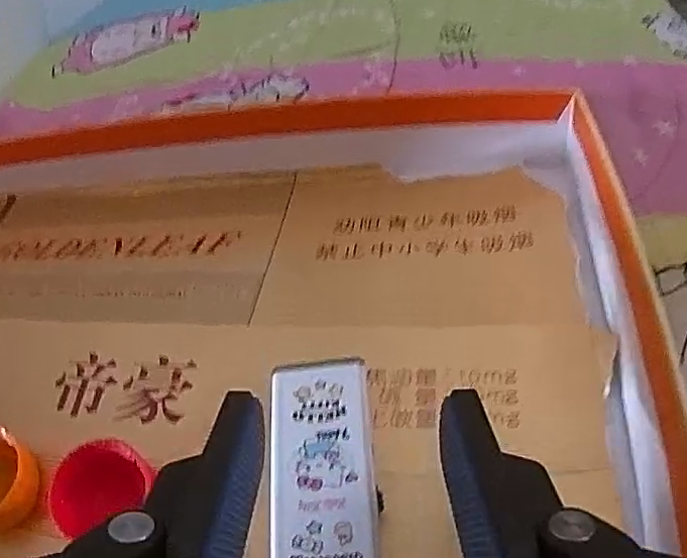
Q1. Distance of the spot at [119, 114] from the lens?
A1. ~12.9 inches

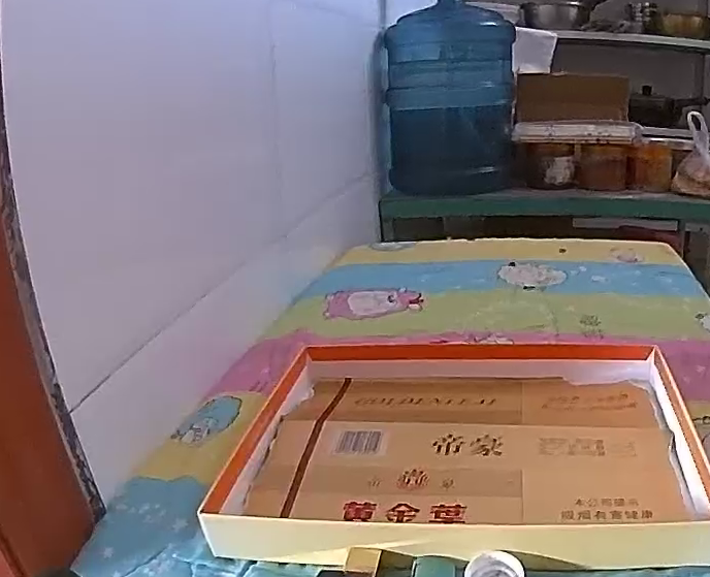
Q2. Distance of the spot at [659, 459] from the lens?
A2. ~14.9 inches

